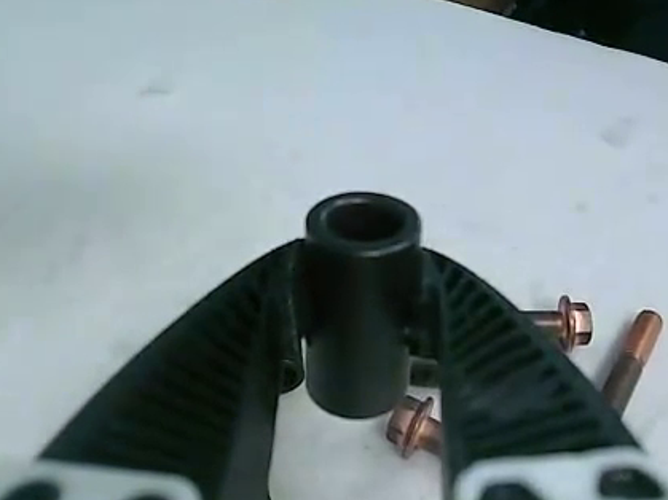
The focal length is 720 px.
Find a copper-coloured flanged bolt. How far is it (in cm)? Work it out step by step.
Pixel: (413, 429)
Opposite edges: (413, 398), (413, 451)
Apparent span = 451 - 398 = 53 px
Actual span: about 1.5 cm
Distance = focal length * actual span / apparent span = 720 * 1.5 / 53 = 20.4 cm
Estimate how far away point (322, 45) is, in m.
0.45
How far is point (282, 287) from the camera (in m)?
0.11
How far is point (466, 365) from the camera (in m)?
0.10
